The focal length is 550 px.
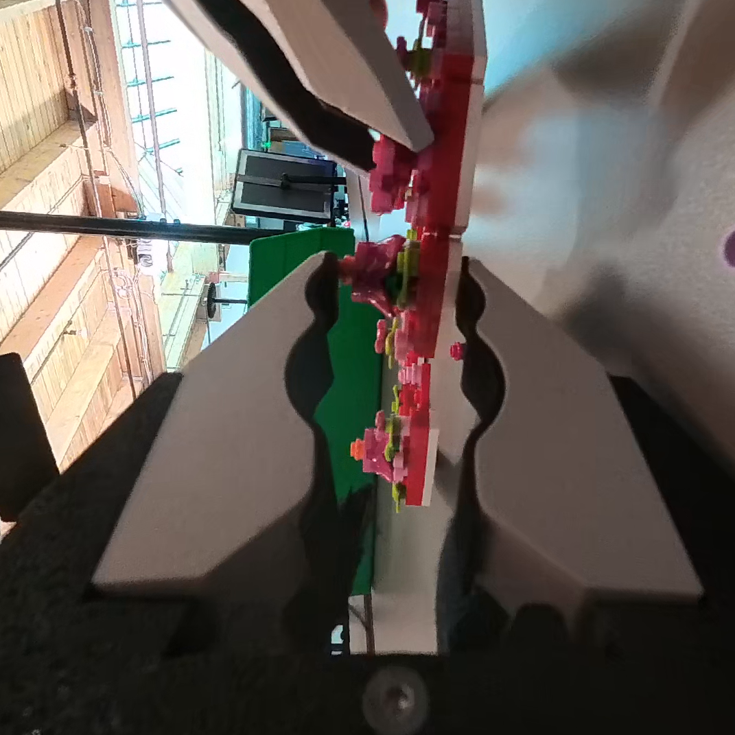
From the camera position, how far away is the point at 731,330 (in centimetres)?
7.7

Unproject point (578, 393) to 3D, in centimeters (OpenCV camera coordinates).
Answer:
(3.5, 0.4, 8.9)

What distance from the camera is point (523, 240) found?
0.509ft

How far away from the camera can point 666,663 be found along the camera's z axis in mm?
58

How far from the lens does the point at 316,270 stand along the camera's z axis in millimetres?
122

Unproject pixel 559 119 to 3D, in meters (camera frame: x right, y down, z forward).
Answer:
(0.050, -0.064, 0.133)

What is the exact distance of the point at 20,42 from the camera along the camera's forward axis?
15.716 feet

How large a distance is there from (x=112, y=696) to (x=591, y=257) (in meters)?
0.110

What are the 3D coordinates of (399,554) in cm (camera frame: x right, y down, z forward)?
(2.2, 11.0, 34.3)

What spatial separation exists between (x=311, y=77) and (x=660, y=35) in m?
0.066

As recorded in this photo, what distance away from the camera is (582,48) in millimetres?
121

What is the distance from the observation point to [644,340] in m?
0.098

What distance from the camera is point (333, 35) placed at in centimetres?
10.1

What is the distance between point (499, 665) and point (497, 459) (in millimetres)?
29

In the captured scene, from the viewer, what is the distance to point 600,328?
113mm
